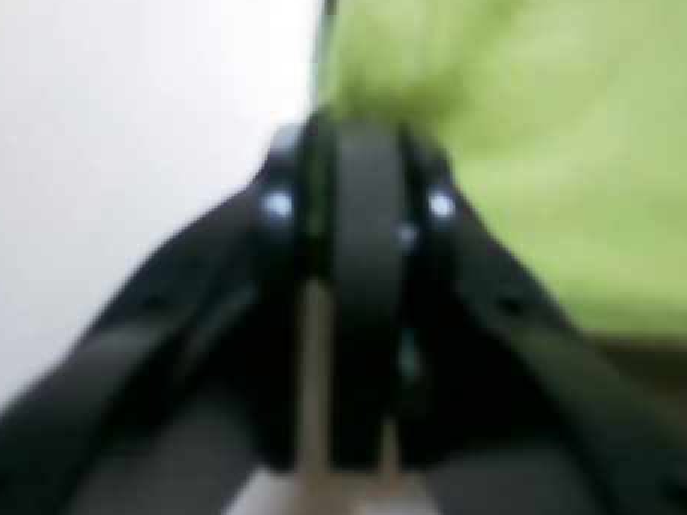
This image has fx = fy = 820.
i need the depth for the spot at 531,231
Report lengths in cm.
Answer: 16.2 centimeters
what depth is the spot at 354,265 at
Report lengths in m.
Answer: 0.097 meters
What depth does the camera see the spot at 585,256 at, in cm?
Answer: 16.2 centimeters
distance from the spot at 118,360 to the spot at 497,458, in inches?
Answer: 1.5 inches
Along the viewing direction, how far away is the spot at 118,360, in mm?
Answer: 75 millimeters
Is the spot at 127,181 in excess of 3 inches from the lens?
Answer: yes
